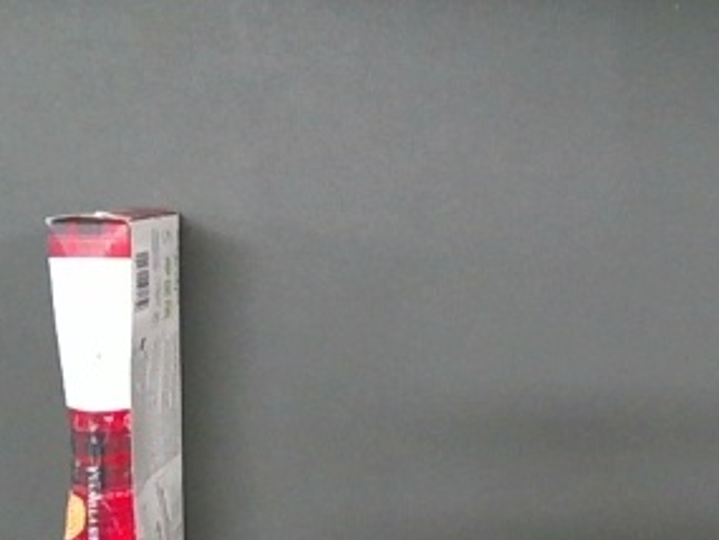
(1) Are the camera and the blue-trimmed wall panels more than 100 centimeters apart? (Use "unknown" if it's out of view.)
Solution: unknown
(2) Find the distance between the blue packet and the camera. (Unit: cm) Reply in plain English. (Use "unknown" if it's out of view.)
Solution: unknown
